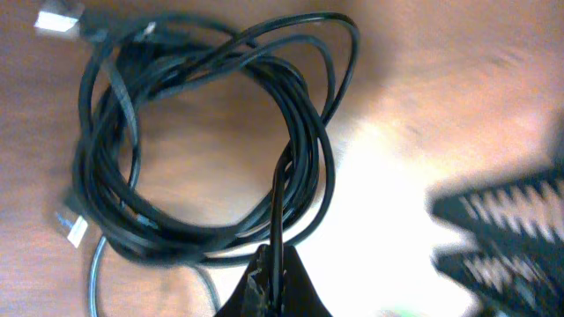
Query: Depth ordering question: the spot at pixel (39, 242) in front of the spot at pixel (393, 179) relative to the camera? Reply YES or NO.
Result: YES.
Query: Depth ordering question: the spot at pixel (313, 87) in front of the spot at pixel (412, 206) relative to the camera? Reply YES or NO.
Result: YES.
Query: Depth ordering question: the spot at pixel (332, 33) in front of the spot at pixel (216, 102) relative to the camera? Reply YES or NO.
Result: NO.
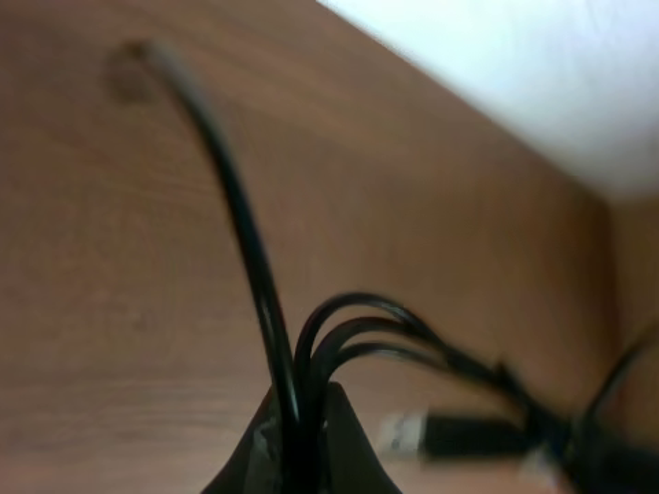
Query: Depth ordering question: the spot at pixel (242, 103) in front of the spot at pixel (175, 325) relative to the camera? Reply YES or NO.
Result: NO.
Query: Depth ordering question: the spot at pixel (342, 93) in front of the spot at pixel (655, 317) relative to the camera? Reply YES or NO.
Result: YES.
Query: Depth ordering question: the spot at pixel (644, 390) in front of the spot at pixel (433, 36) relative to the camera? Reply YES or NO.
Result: NO.
